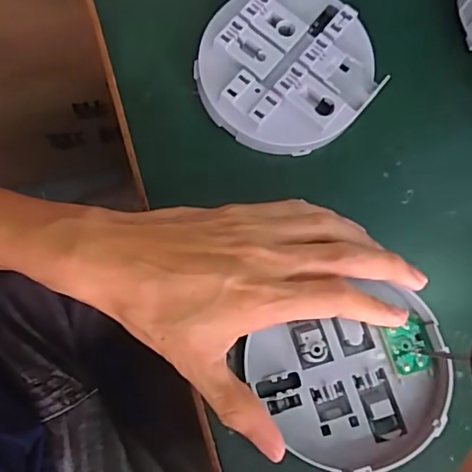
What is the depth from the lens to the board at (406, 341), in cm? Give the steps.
Opposite edges: (409, 315), (427, 369)
Physical size across the view ≈ 3.0 cm
Size in the image = √((427 − 409)² + (369 − 315)²) = 57 px
Focal length ≈ 520 px
Depth = focal length × physical size / size in the image = 520 × 3.0 / 57 = 27.4 cm
